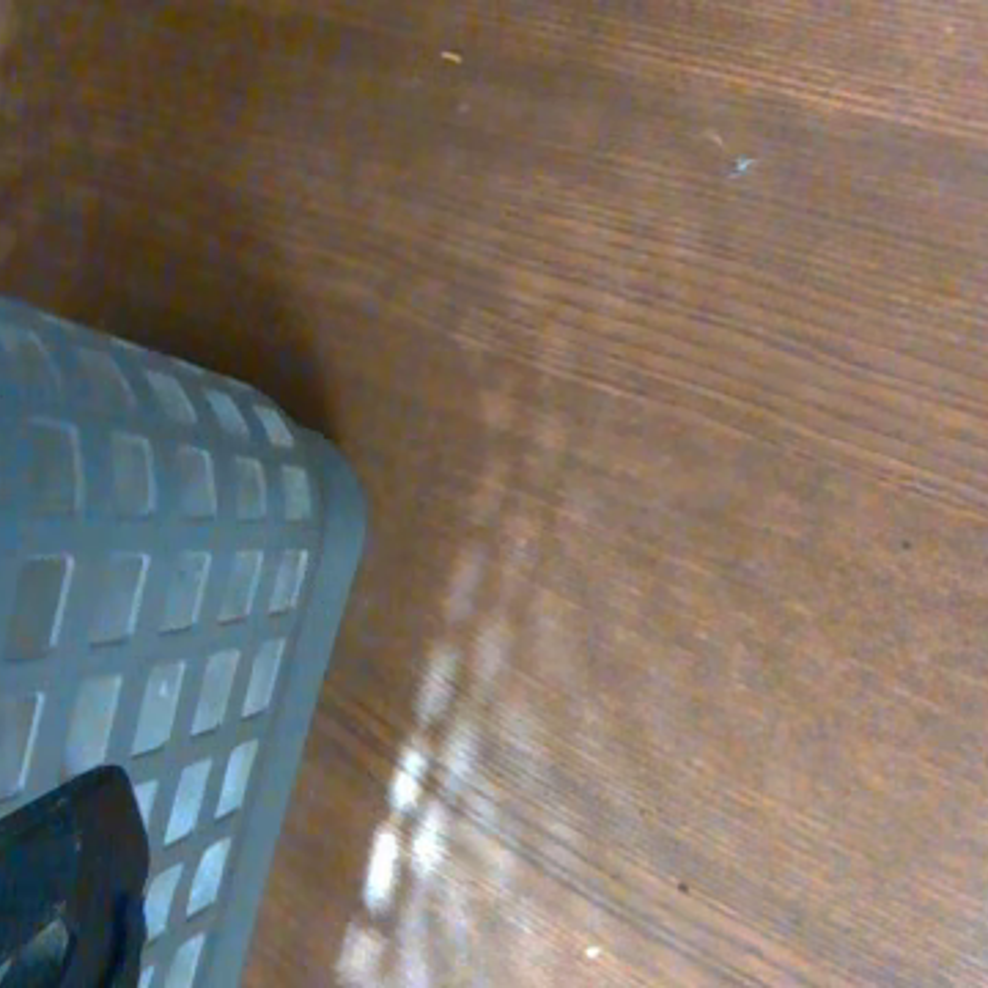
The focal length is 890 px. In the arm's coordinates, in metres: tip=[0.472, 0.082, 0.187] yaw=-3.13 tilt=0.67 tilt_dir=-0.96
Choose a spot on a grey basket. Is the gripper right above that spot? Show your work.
Grey basket: at (34, 522)
Spot straight below the gripper: (844, 656)
Offset right in the image: about -0.155 m
Offset up in the image: about 0.035 m
Image right, in the arm's axes = (cos(yaw), sin(yaw)) = (cos(-3.13), sin(-3.13)) = (-1.000, -0.012)
Image up, in the arm's axes = (-sin(yaw), cos(yaw)) = (0.012, -1.000)
Move = offset right * image right + offset up * image up = -0.155 * (-1.000, -0.012) + 0.035 * (0.012, -1.000) = (0.155, -0.033) m
New position = tip + move = (0.472, 0.082) + (0.155, -0.033) = (0.627, 0.049) m
Length of the move = sqrt(0.155^2 + (-0.033)^2) = 0.158 m
Lined up (within 0.02 m)? 0.158 >= 0.02, so no
